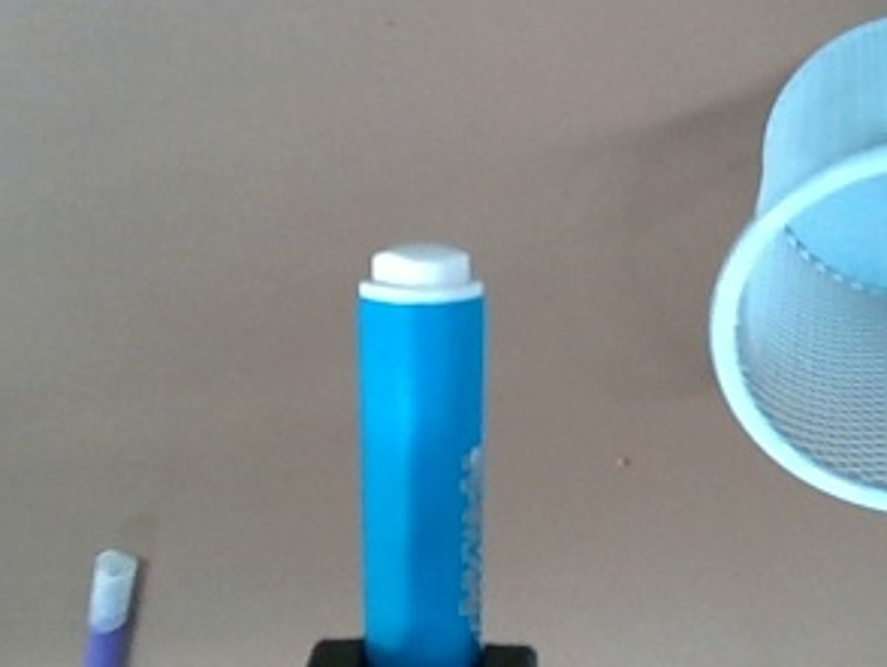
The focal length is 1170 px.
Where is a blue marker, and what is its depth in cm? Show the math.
Location: (423, 315)
Opposite edges: (366, 627), (478, 627)
Size in pixels = 478 - 366 = 112 px
Physical size ~ 1.4 cm
Depth = focal length * physical size / size in pixels = 1170 * 1.4 / 112 = 14.6 cm
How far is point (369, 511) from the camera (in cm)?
14.7
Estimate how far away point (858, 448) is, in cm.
27.1
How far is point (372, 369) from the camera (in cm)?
14.3
